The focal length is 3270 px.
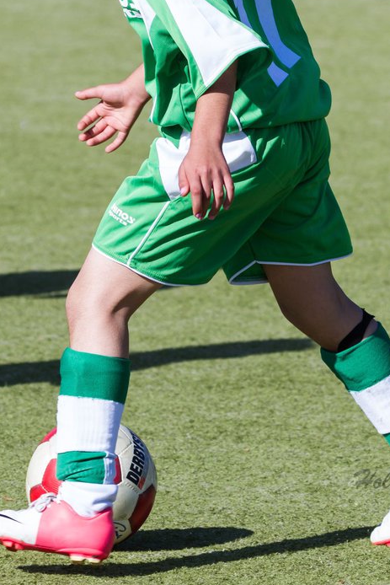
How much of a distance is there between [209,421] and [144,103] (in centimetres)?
116

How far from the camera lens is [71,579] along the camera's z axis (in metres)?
6.07

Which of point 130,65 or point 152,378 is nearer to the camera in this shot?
point 152,378

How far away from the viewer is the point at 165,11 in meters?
5.60

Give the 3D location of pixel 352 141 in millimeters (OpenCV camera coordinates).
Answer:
(635, -609, 13154)

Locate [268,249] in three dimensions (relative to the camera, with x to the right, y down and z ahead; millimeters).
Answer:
(139, -82, 6174)

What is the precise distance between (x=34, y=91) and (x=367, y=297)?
222 inches

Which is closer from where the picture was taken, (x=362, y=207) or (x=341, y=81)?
(x=362, y=207)

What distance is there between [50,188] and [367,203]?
1.17 m

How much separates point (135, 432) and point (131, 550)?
113cm

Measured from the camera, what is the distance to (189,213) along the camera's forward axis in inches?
230

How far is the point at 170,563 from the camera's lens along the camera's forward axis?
616 centimetres

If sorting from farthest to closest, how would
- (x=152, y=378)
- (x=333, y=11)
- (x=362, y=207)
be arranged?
(x=333, y=11), (x=362, y=207), (x=152, y=378)

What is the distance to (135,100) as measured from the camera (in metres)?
6.62

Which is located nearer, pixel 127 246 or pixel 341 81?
pixel 127 246

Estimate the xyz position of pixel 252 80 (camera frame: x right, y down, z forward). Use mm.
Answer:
(103, -380, 5851)

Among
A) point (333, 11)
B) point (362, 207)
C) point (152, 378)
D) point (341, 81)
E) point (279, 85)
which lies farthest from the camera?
point (333, 11)

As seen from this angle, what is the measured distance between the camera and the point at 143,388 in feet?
26.4

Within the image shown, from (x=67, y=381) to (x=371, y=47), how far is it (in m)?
10.9

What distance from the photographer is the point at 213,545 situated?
6276mm

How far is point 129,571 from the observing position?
6126mm

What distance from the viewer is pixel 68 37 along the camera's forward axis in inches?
686

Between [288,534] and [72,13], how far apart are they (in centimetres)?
1262
